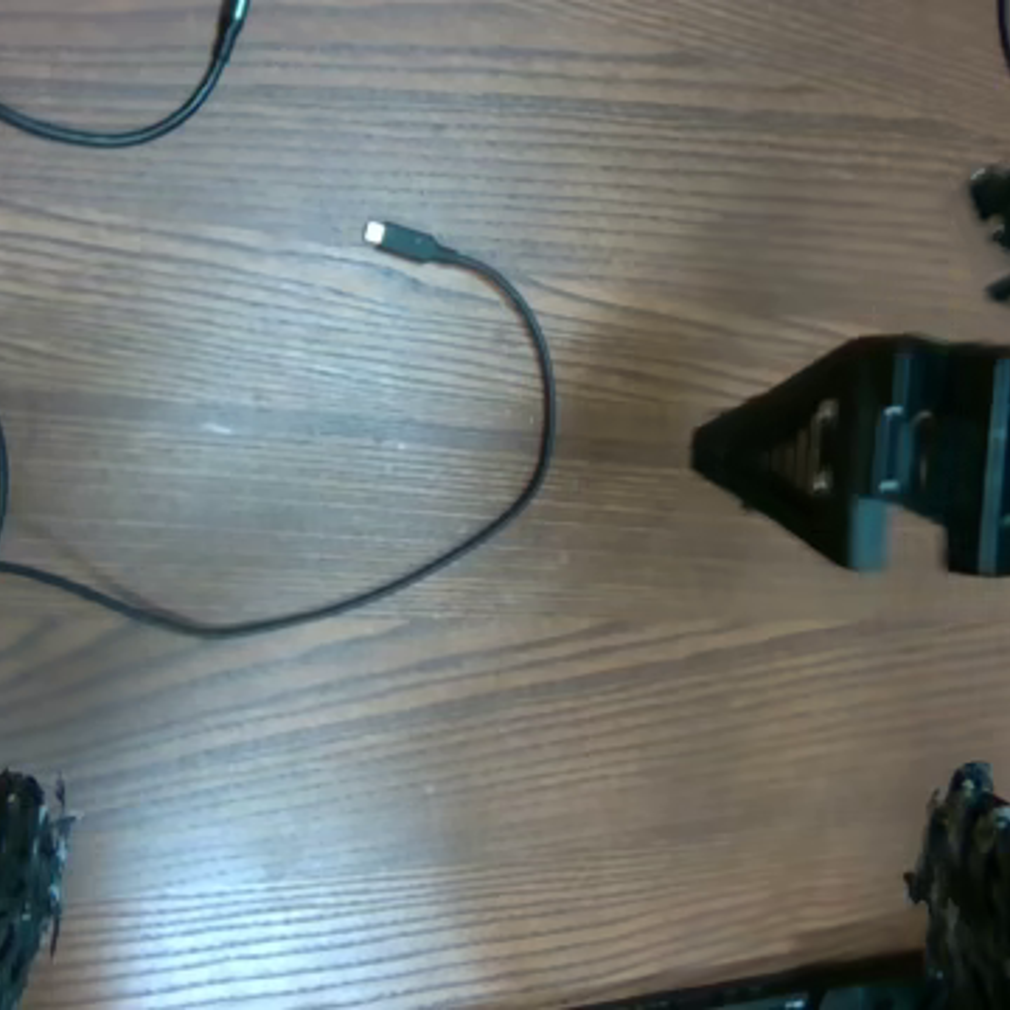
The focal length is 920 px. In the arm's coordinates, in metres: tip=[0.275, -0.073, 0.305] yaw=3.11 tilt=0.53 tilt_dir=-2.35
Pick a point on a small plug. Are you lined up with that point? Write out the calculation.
Small plug: pixel (396, 239)
Going straight down, the gripper lands at: (222, 531)
Error right in the picture ≈ 0.074 m
Error up in the picture ≈ 0.126 m
Picture right, in the arm's axes = (cos(yaw), sin(yaw)) = (cos(3.11), sin(3.11)) = (-1.000, 0.032)
Picture up, in the arm's axes = (-sin(yaw), cos(yaw)) = (-0.032, -1.000)
Move = error right × picture right + error up × picture up = 0.074 × (-1.000, 0.032) + 0.126 × (-0.032, -1.000) = (-0.078, -0.124) m
New position = tip + move = (0.275, -0.073) + (-0.078, -0.124) = (0.197, -0.197) m
Distance to move = √((-0.078)² + (-0.124)²) = 0.146 m
Lined up (within 0.02 m)? 0.146 ≥ 0.02, so no
